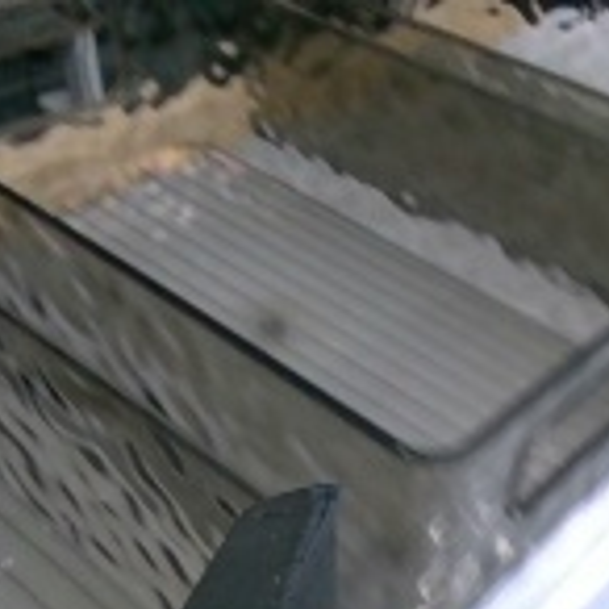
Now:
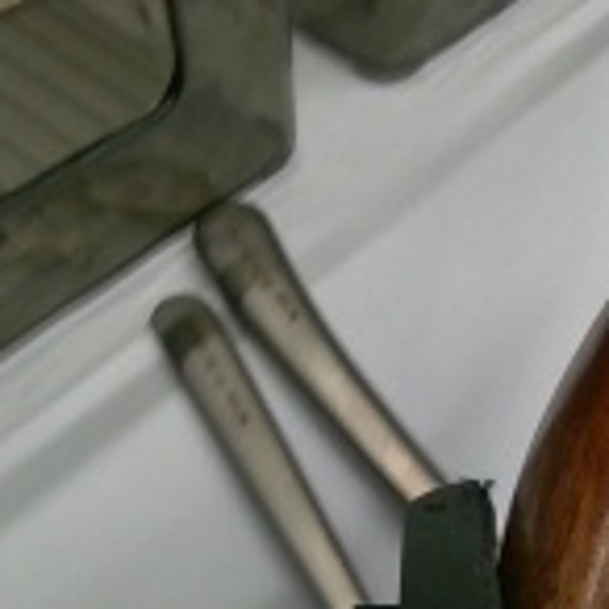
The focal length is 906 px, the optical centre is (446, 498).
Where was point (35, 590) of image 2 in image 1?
out of view
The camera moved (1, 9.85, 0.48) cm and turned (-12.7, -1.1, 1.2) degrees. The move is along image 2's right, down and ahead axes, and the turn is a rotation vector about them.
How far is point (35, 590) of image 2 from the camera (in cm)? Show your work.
Match in image 1: out of view, so can't triangulate
Depth by eye ≈ 15.7 cm
